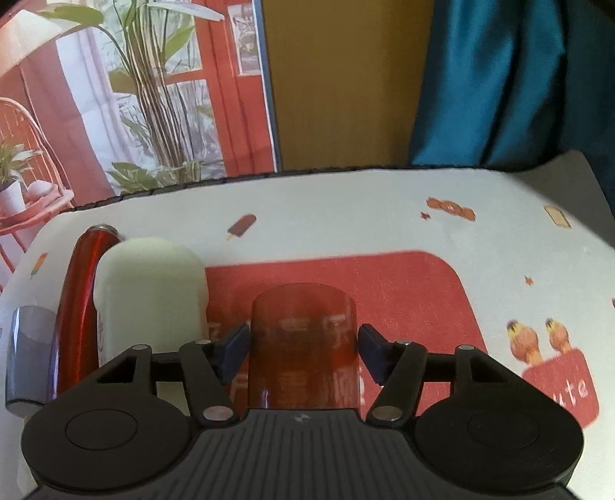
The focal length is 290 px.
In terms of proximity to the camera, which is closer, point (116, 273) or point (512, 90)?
point (116, 273)

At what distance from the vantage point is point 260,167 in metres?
0.588

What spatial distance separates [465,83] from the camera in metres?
0.256

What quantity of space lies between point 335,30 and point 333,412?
0.443m

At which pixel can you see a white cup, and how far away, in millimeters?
(149, 292), 152 millimeters

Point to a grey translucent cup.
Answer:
(29,350)

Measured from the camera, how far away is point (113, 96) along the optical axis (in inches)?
15.52

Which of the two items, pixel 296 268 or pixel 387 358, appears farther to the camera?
pixel 296 268

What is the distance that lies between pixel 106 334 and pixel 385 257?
0.768 feet

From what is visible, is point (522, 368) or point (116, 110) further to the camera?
point (116, 110)

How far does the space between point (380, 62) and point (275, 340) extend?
0.376m

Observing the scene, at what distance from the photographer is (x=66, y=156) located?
442 mm

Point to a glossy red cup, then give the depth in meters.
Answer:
(78, 307), 0.179 meters

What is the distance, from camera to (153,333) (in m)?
0.139

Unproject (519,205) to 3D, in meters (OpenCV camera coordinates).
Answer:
(0.290, -0.073, 0.299)

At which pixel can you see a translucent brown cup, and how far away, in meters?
(304, 345), 0.131 meters

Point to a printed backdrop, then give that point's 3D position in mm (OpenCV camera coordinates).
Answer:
[135,96], at (-318, -311, 410)

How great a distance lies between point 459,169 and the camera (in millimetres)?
359

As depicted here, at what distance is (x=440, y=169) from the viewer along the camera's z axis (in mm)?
359

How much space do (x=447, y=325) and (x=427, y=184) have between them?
0.659 ft

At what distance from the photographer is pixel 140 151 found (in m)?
0.497

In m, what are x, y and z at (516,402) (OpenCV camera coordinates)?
(0.055, 0.037, 0.052)
